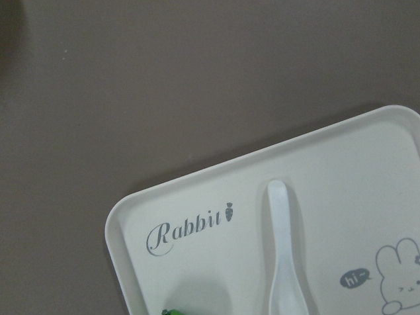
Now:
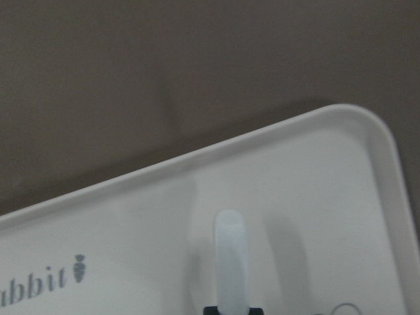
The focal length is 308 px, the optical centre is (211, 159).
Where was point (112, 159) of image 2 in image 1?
[249, 142]
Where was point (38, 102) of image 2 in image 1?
[205, 107]
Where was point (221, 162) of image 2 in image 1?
[318, 143]
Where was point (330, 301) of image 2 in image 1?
[392, 235]
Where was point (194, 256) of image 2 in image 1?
[302, 204]
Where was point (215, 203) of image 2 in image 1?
[315, 169]
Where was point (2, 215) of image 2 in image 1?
[181, 178]
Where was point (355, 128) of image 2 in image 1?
[403, 121]
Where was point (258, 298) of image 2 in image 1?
[344, 233]
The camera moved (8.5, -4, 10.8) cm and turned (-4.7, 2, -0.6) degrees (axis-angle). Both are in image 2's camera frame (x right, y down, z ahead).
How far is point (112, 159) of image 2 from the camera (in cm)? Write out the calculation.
In image 1: (249, 142)
Lens distortion: small
Corrected for the turn = (249, 142) rotated by (4.7, -2, 0.6) degrees = (239, 117)
Parallax in x = 239 - 112 = 127 px
Pixels from centre = 239 - 211 = 28 px
Depth = (focal length * move right - pixels from centre * move ahead) / parallax = (308 * 8.5 - 28 * 10.8) / 127 = (2618 - 302.4) / 127 = 2315.6 / 127 = 18.2 cm
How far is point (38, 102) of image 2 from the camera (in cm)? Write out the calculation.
In image 1: (205, 107)
Lens distortion: small
Corrected for the turn = (205, 107) rotated by (4.7, -2, 0.6) degrees = (195, 80)
Parallax in x = 195 - 38 = 157 px
Pixels from centre = 195 - 211 = -16 px
Depth = (focal length * move right - pixels from centre * move ahead) / parallax = (308 * 8.5 - (-16) * 10.8) / 157 = (2618 - (-172.8)) / 157 = 2790.8 / 157 = 17.8 cm
